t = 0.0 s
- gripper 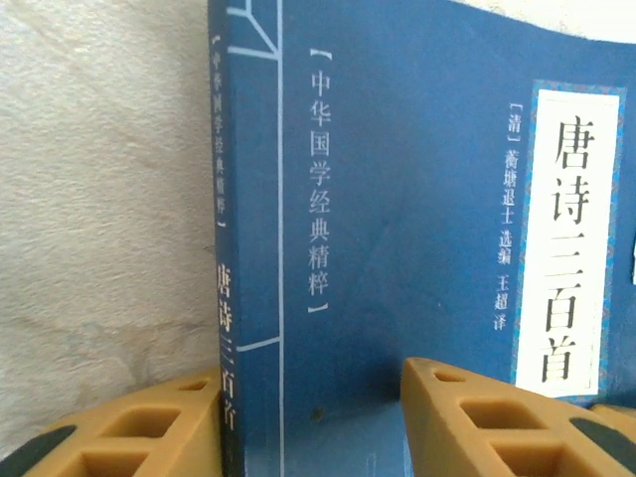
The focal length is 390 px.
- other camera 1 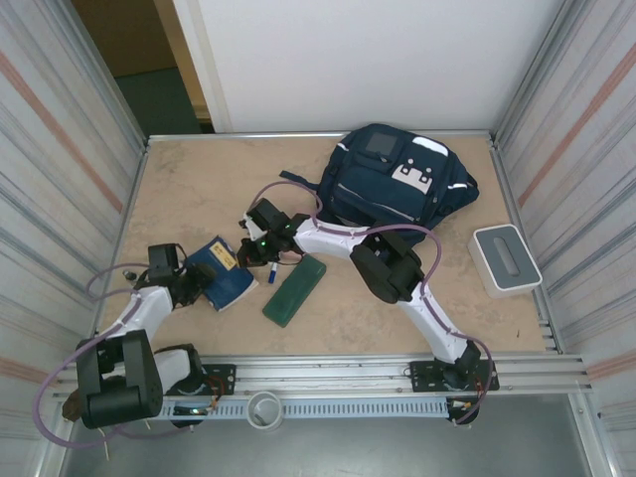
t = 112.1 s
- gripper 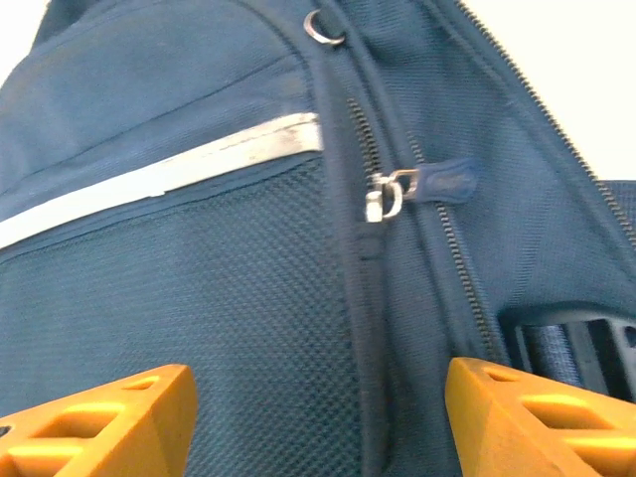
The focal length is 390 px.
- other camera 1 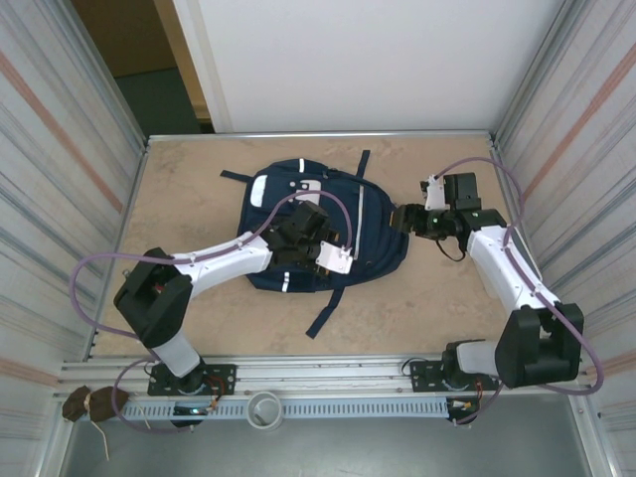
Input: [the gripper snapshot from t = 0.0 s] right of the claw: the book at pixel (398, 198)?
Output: yes
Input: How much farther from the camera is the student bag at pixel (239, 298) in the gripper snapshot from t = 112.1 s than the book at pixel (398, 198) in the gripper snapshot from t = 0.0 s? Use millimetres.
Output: 32
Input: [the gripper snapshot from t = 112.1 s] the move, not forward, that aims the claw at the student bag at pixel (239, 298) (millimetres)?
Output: left: 23; up: 5
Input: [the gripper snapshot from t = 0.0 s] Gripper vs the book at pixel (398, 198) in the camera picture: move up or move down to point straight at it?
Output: up
